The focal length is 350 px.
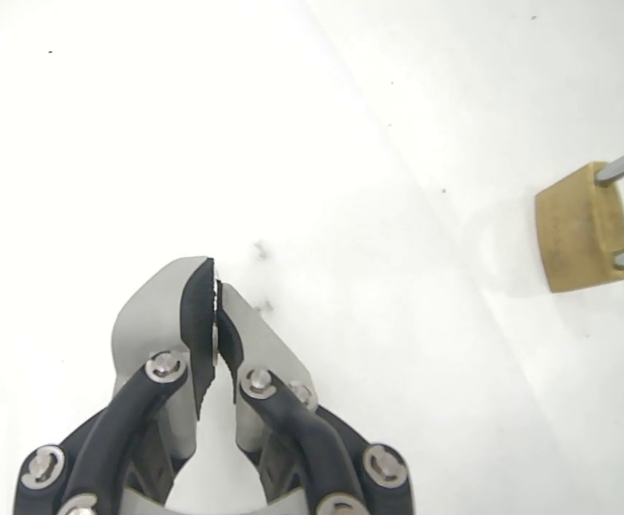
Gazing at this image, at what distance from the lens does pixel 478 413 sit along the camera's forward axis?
0.15 meters

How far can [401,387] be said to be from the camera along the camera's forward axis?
0.15 m

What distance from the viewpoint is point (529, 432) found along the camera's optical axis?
154mm

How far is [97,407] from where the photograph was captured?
0.447 ft

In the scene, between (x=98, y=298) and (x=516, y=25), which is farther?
(x=516, y=25)

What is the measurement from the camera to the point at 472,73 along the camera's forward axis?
195mm

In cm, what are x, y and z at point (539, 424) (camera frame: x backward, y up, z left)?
(-15.6, -6.8, -9.3)

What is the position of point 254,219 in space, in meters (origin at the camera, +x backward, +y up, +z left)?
(-0.166, 0.018, 0.027)

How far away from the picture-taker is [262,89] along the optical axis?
18.3cm

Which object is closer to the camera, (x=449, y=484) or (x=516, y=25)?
(x=449, y=484)

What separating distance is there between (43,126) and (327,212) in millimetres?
163

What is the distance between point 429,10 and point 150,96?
0.15 metres

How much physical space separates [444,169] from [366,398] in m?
0.11

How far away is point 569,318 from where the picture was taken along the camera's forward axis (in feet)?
0.56

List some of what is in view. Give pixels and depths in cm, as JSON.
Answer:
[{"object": "table", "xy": [3, 156], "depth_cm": 16.3}, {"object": "brass padlock", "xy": [585, 230], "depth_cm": 15.5}]

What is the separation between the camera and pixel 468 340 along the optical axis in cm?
16.1

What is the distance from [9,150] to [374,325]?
214mm
